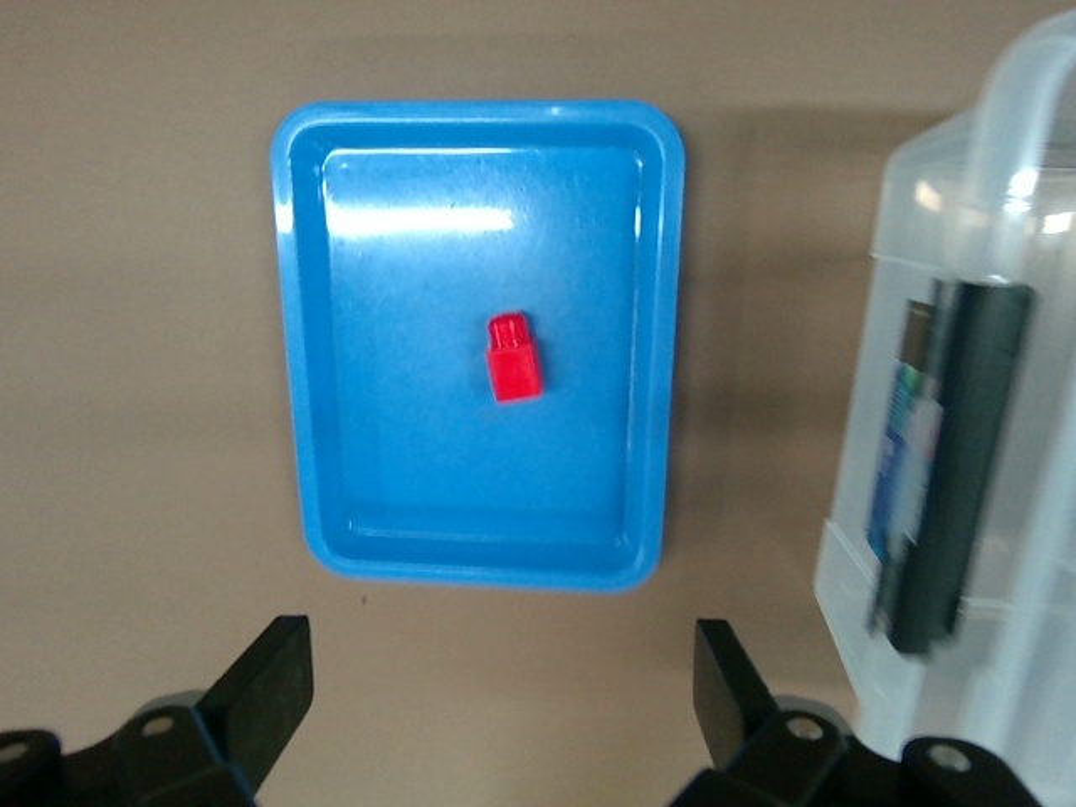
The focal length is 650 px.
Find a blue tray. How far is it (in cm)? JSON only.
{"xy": [431, 219], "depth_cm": 44.4}
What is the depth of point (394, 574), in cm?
49.0
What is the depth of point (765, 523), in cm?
48.4
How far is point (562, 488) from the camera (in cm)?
49.0
